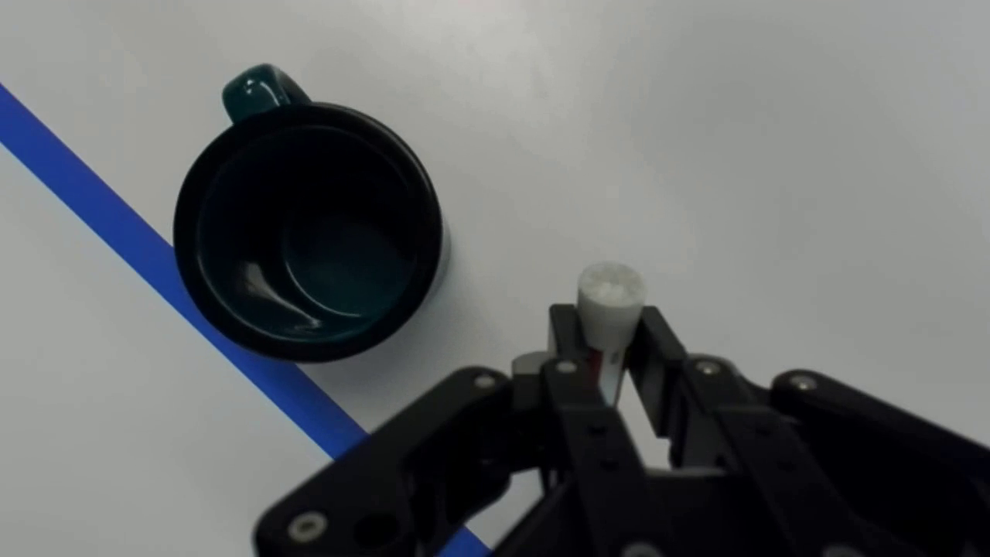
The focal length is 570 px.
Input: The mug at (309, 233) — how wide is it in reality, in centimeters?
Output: 10.4 centimeters
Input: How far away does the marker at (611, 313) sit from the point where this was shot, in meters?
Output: 0.158 meters
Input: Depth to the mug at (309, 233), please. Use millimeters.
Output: 303 millimeters
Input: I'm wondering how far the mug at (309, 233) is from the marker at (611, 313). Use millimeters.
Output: 199 millimeters
